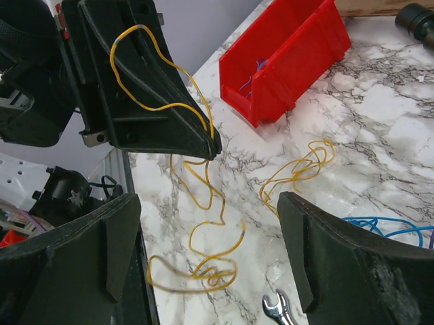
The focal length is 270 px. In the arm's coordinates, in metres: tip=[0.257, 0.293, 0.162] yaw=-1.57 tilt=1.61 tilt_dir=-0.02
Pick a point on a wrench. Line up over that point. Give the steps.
Wrench: pixel (276, 307)
Where the gripper would land: (312, 274)
Gap right in the image ≈ -0.039 m
Gap up in the image ≈ -0.021 m
Image right, in the arm's axes = (cos(yaw), sin(yaw)) = (cos(-1.57), sin(-1.57)) = (0.001, -1.000)
Image up, in the arm's axes = (-sin(yaw), cos(yaw)) = (1.000, 0.001)
Move = gap right × image right + gap up × image up = -0.039 × (0.001, -1.000) + (-0.021) × (1.000, 0.001) = (-0.021, 0.039) m
Goal = tip + move = (0.257, 0.293) + (-0.021, 0.039) = (0.236, 0.332) m
Distance to move = √((-0.021)² + 0.039²) = 0.044 m
Already lined up (within 0.02 m)? 0.044 ≥ 0.02, so no
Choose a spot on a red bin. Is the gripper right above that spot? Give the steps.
Red bin: pixel (285, 54)
Where the gripper would land: (312, 274)
Gap right in the image ≈ 0.056 m (as if seen from straight overhead; perspective puts the point's pixel left of the landing spot)
Gap up in the image ≈ 0.220 m
Image right, in the arm's axes = (cos(yaw), sin(yaw)) = (cos(-1.57), sin(-1.57)) = (0.001, -1.000)
Image up, in the arm's axes = (-sin(yaw), cos(yaw)) = (1.000, 0.001)
Move = gap right × image right + gap up × image up = 0.056 × (0.001, -1.000) + 0.220 × (1.000, 0.001) = (0.220, -0.056) m
Goal = tip + move = (0.257, 0.293) + (0.220, -0.056) = (0.477, 0.237) m
Distance to move = √(0.220² + (-0.056)²) = 0.227 m
Lined up (within 0.02 m)? 0.227 ≥ 0.02, so no
